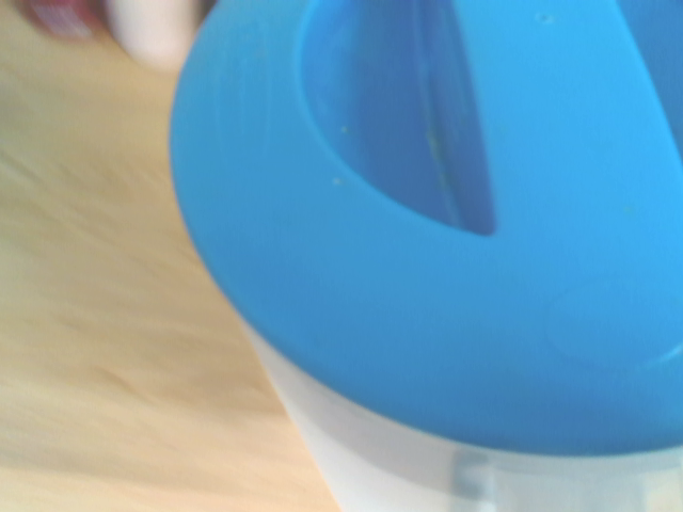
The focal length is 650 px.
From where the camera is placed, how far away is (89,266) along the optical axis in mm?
439

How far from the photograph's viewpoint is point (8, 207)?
1.473 ft

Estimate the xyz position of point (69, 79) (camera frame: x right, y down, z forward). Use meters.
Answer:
(-0.214, -0.134, 0.513)

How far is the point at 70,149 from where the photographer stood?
0.480 m

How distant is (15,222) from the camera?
17.51 inches

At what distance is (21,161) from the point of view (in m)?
0.469

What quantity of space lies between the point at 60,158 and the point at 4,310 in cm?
12.2

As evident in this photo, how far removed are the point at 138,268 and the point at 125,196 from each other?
2.31 inches

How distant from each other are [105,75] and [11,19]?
0.315ft

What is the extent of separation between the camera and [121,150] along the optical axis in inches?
19.17

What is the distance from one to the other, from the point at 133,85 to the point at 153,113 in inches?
1.26

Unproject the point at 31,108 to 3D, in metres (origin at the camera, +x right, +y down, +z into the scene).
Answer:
(-0.235, -0.107, 0.493)

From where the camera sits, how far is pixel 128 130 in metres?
0.498

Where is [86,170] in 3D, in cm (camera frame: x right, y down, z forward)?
(-18.6, -5.8, 47.3)

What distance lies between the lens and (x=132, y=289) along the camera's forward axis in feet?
1.430

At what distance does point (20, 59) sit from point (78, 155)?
0.107 metres

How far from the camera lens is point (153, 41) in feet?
1.645

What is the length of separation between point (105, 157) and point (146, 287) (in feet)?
0.369
